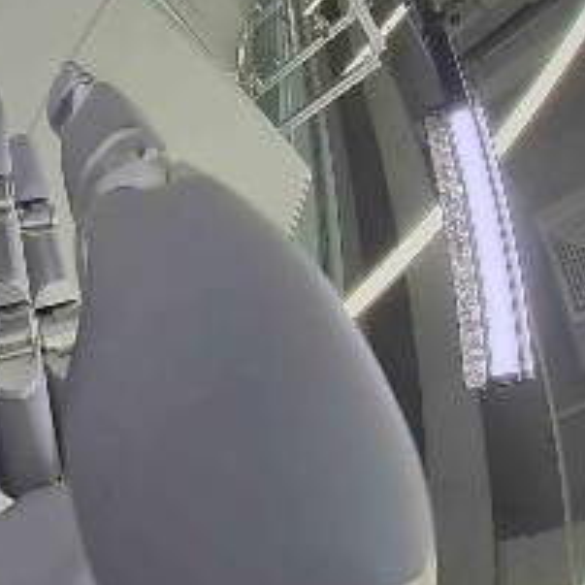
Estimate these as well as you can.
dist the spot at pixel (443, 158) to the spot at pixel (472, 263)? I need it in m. Approx. 0.15 metres.
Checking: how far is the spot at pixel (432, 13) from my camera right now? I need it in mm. Approx. 703 millimetres.
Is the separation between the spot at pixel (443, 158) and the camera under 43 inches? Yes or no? Yes.
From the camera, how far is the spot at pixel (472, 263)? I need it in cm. Approx. 65 centimetres.
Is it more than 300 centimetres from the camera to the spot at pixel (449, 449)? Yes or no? No.
